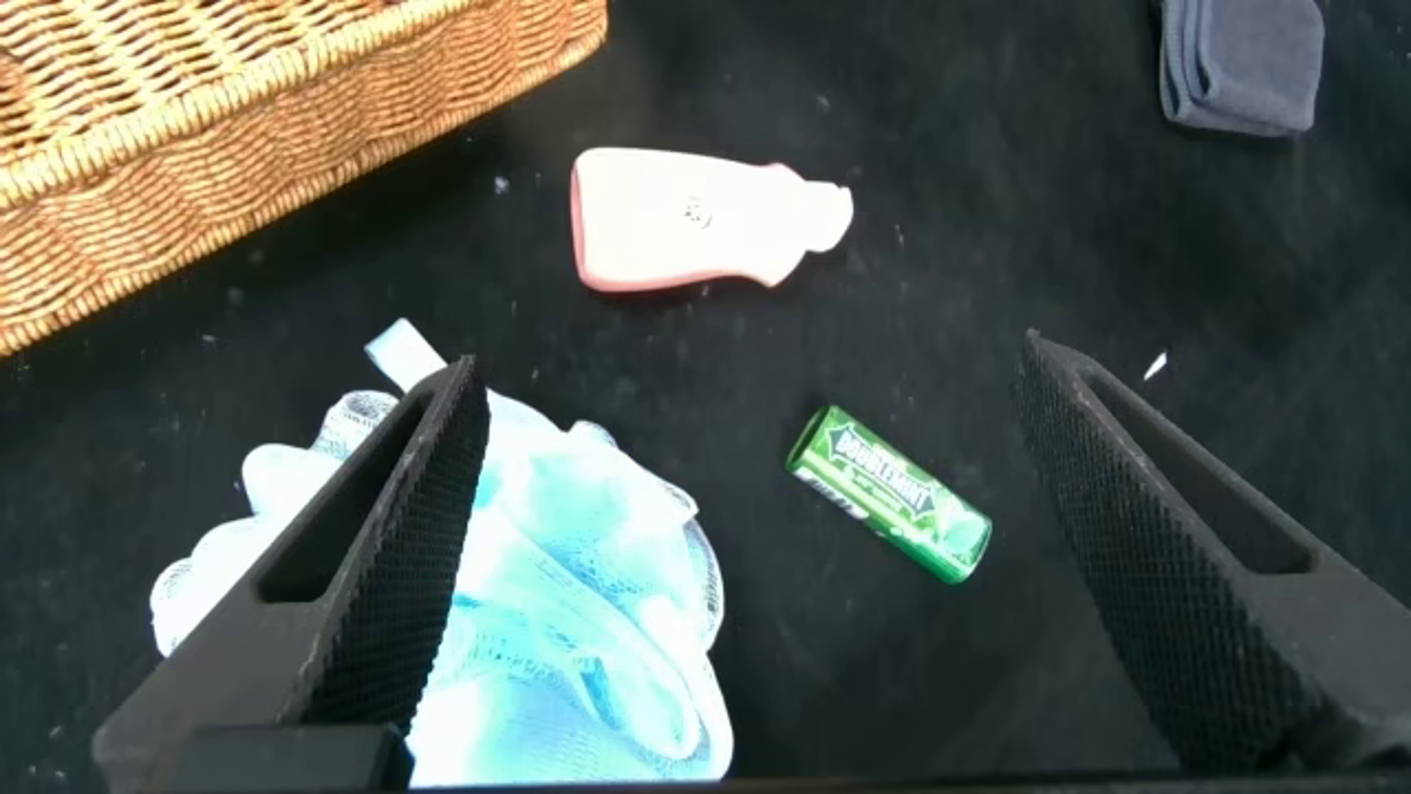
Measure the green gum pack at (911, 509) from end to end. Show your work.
Real span ≈ 8.3 cm
Opposite edges: (804, 432), (980, 558)
Apparent span = √((980 − 804)² + (558 − 432)²) = 216 px
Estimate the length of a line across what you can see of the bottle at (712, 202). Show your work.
Real span ≈ 4.6 cm
Opposite edges: (712, 157), (712, 276)
Apparent span = 276 − 157 = 119 px
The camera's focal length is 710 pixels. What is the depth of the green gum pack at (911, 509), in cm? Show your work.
Distance from the camera = focal length × real span / apparent span = 710 × 8.3 / 216 = 27.3 cm
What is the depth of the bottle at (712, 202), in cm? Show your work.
Distance from the camera = focal length × real span / apparent span = 710 × 4.6 / 119 = 27.4 cm
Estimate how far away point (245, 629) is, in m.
0.069
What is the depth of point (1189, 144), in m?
0.397
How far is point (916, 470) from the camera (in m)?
0.275
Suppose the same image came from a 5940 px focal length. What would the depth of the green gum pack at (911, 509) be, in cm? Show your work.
Distance from the camera = focal length × real span / apparent span = 5940 × 8.3 / 216 = 228.3 cm
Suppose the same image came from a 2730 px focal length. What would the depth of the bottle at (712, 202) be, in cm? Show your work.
Distance from the camera = focal length × real span / apparent span = 2730 × 4.6 / 119 = 105.5 cm
